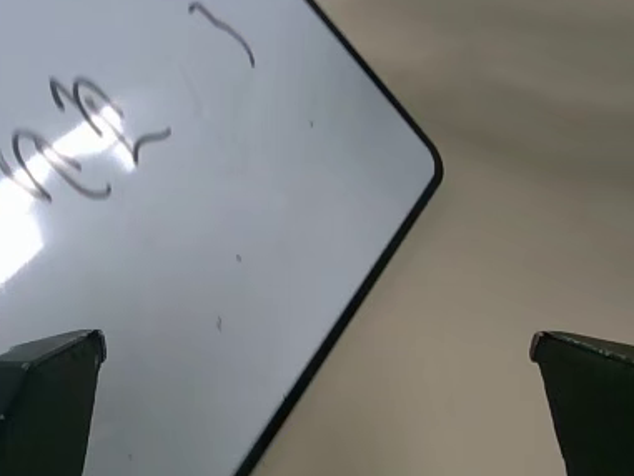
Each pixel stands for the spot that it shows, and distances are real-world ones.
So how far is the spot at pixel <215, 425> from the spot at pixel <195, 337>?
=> approx. 2.6 centimeters
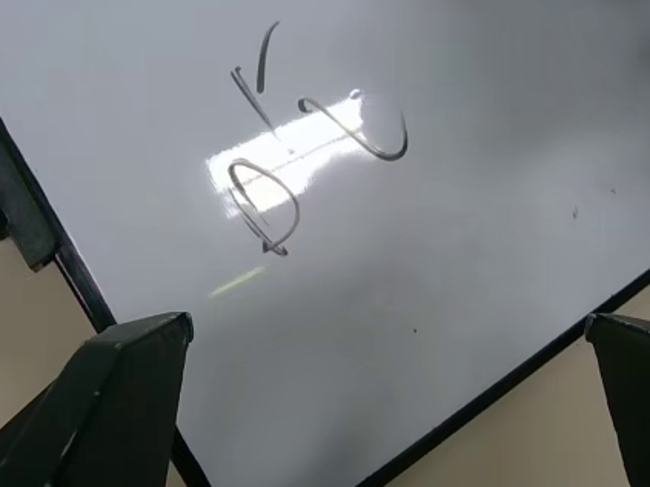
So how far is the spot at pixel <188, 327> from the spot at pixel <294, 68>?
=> approx. 8.8 centimeters
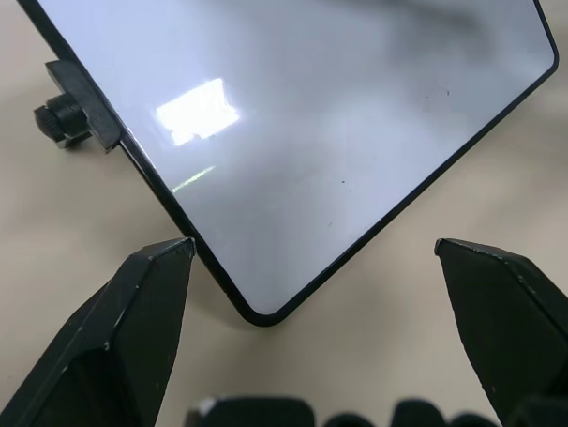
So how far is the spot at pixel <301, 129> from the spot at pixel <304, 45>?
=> approx. 3.8 centimeters
